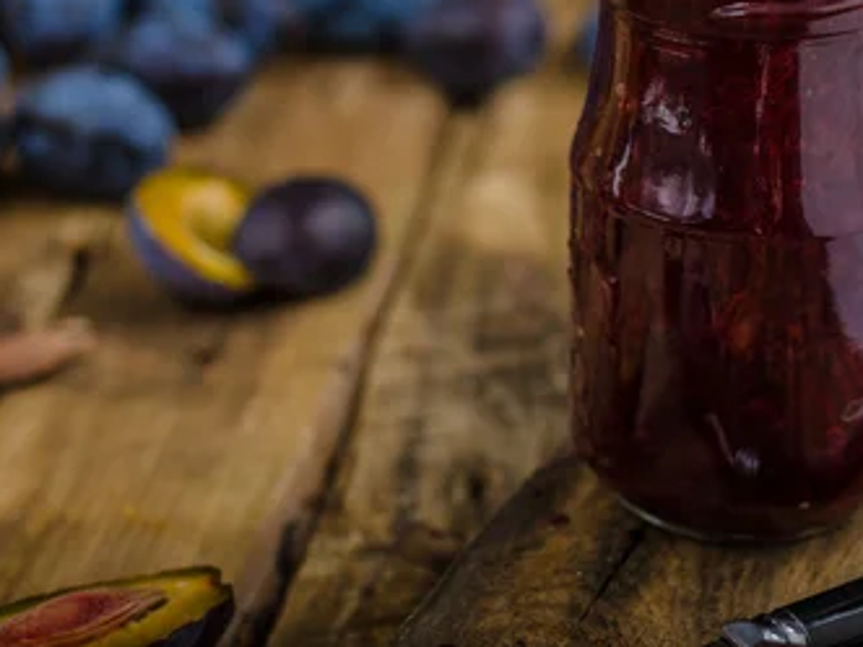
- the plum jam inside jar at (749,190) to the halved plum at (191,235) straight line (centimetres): 17.1
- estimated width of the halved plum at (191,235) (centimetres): 3.2
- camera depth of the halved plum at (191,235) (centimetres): 59.0
